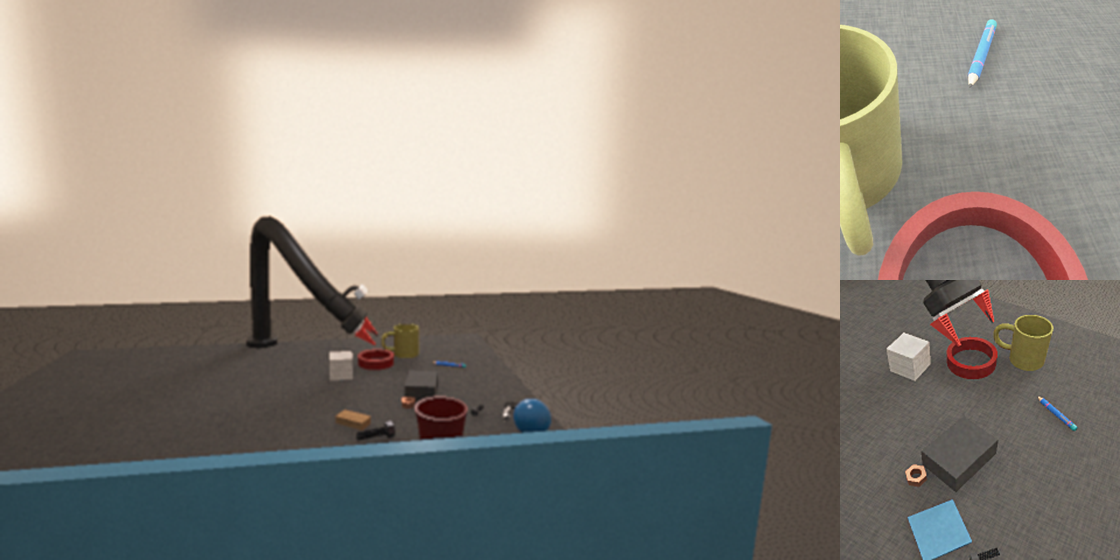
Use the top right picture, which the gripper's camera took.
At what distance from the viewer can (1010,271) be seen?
16.9 centimetres

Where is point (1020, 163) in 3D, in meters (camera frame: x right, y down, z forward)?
(0.026, 0.015, 0.211)

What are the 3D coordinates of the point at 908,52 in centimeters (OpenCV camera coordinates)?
(-6.0, -7.4, 26.0)

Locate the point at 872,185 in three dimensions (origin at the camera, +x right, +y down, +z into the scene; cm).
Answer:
(-5.5, 2.3, 16.0)

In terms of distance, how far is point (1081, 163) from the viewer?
0.219 metres

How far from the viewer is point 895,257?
0.139 metres

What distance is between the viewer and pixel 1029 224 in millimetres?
160

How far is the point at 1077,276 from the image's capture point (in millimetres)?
149

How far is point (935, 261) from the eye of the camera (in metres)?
0.165

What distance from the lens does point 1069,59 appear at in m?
0.285

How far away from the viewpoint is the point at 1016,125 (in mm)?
230

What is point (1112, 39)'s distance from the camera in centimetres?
31.3
